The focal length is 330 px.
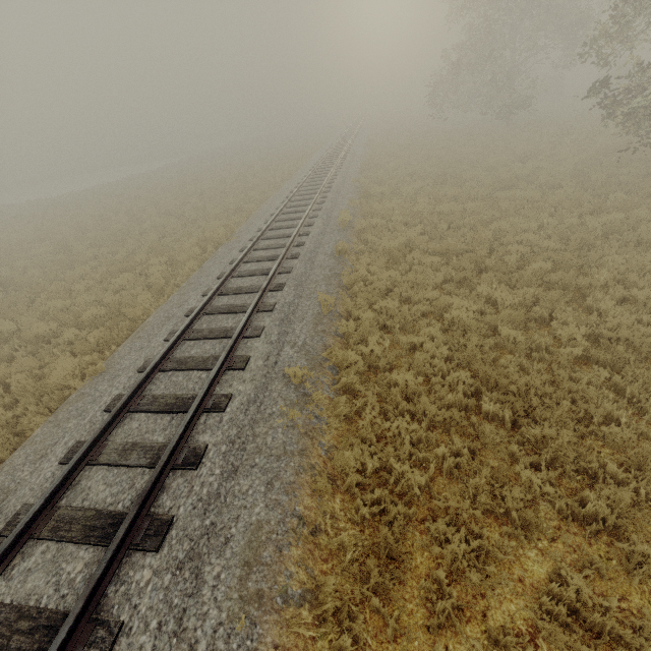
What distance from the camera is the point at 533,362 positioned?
626cm

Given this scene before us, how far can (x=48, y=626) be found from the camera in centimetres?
354

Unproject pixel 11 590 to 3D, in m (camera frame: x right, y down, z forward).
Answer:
(-3.79, 3.20, 3.93)

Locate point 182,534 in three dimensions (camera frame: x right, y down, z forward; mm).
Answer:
(-1835, 2684, 4180)

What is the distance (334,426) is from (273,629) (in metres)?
2.77

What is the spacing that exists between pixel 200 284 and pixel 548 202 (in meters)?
13.4

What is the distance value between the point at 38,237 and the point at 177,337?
2214cm

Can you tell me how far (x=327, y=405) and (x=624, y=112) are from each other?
16.7 metres

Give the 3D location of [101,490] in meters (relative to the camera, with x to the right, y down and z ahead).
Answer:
(-3.35, 2.47, 4.86)

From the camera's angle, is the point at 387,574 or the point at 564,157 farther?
the point at 564,157

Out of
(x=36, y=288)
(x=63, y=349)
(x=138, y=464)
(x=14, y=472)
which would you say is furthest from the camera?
(x=36, y=288)

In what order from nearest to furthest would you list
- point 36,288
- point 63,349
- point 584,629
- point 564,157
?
point 584,629 → point 63,349 → point 36,288 → point 564,157

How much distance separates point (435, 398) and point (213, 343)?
5010mm

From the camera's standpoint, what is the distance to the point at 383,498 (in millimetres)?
4688

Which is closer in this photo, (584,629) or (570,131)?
(584,629)

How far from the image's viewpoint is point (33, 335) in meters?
9.84

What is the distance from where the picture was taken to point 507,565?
398 centimetres

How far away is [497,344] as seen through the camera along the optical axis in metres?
7.04

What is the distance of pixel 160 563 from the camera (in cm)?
393

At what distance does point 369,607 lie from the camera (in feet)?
12.6

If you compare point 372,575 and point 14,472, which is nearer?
point 372,575

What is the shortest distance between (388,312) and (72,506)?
691 cm

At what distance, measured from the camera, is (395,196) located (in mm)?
17016
